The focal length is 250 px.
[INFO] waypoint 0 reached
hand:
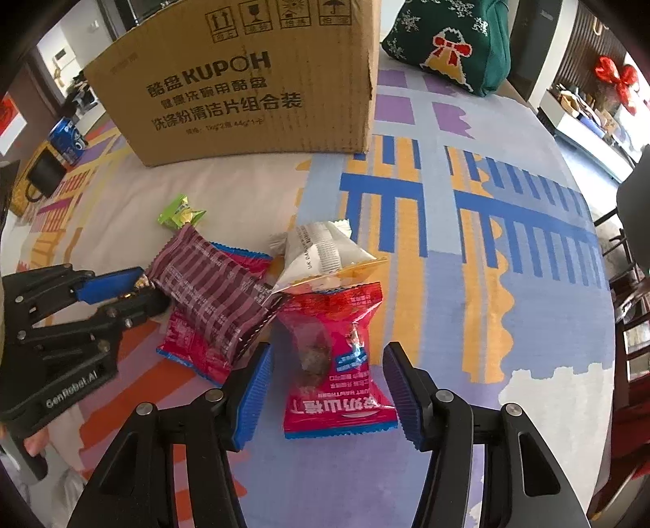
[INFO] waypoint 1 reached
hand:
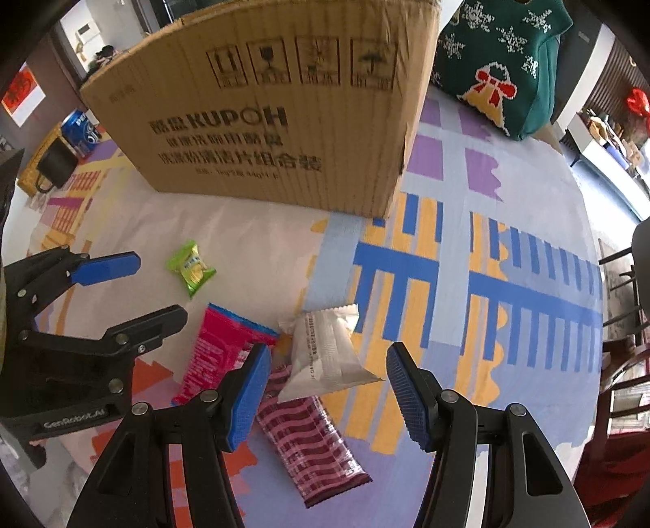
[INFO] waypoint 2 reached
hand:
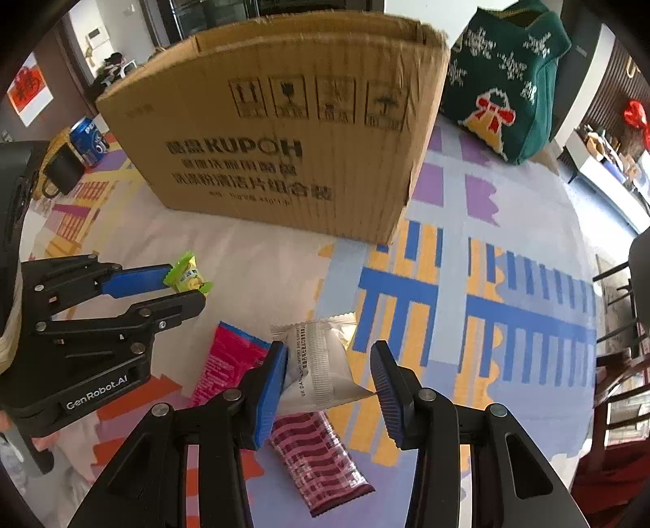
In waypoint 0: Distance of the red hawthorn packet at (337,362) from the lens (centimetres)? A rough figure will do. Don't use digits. ten centimetres
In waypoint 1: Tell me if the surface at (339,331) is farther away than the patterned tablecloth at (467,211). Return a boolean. false
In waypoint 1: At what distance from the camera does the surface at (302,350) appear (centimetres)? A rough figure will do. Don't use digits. twelve centimetres
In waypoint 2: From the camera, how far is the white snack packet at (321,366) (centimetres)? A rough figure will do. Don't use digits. ten centimetres
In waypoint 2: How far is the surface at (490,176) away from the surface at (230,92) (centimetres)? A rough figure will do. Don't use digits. twenty-seven centimetres
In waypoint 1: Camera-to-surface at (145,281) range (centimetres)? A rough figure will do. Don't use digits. eighteen centimetres
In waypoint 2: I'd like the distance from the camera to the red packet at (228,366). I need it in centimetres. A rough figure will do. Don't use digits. fifteen centimetres
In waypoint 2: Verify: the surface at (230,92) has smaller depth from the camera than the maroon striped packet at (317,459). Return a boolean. true
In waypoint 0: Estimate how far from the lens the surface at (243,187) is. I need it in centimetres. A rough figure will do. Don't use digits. eighteen centimetres
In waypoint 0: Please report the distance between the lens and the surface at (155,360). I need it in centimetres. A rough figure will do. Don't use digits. thirteen centimetres
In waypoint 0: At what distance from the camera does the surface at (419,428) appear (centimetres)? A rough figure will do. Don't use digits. seven centimetres
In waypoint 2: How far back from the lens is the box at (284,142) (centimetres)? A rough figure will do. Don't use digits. twelve centimetres
